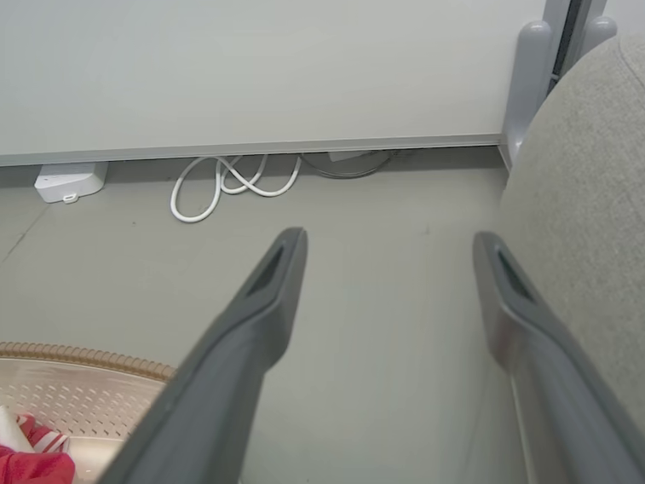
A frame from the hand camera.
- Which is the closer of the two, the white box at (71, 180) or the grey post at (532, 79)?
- The grey post sits closer.
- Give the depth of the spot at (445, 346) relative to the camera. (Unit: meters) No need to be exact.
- Around 0.46 meters.
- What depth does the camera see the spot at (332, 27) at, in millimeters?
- The depth is 491 millimeters.
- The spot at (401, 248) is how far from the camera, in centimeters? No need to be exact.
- Looks like 57 centimeters.
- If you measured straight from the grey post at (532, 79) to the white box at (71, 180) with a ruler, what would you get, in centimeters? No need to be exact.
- ~71 centimeters
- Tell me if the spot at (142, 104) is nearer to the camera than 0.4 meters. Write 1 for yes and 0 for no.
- 0
